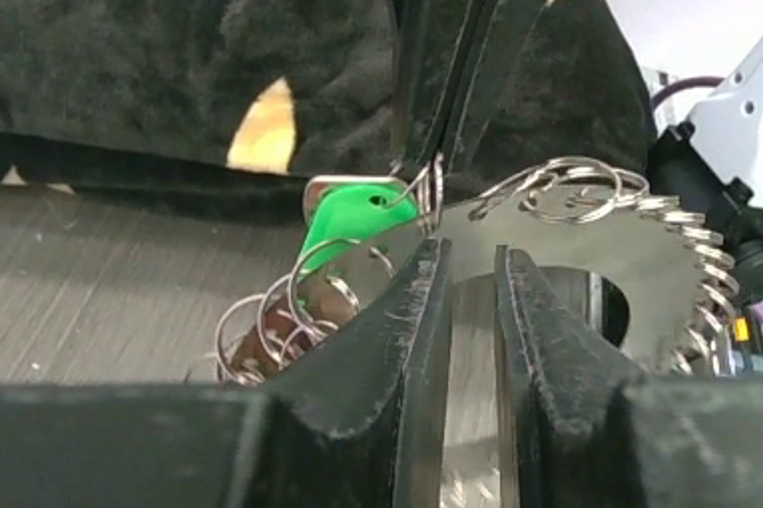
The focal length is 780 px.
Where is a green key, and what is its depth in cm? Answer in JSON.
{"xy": [357, 214], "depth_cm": 15.9}
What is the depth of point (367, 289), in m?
0.17
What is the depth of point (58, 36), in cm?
37.3
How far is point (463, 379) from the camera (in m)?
0.45
